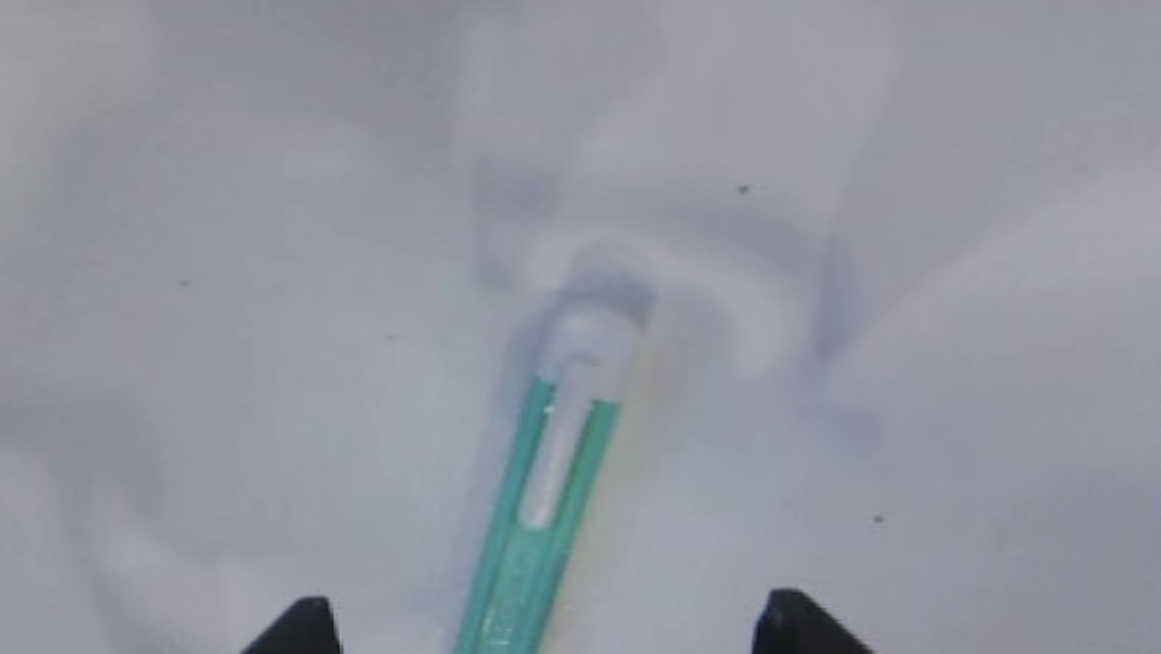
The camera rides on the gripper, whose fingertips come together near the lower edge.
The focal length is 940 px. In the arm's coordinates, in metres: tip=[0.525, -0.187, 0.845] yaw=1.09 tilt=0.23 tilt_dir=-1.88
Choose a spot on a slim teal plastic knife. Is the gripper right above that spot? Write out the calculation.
Slim teal plastic knife: pixel (567, 421)
Where the gripper would land: (585, 480)
Offset right in the picture ≈ -0.003 m
Offset up in the picture ≈ 0.011 m
Picture right, in the arm's axes = (cos(yaw), sin(yaw)) = (cos(1.09), sin(1.09)) = (0.462, 0.887)
Picture up, in the arm's axes = (-sin(yaw), cos(yaw)) = (-0.887, 0.462)
Move = offset right × picture right + offset up × picture up = -0.003 × (0.462, 0.887) + 0.011 × (-0.887, 0.462) = (-0.011, 0.002) m
New position = tip + move = (0.525, -0.187) + (-0.011, 0.002) = (0.514, -0.185) m
Distance to move = √((-0.011)² + 0.002²) = 0.011 m
Lined up (within 0.02 m)? 0.011 < 0.02, so yes
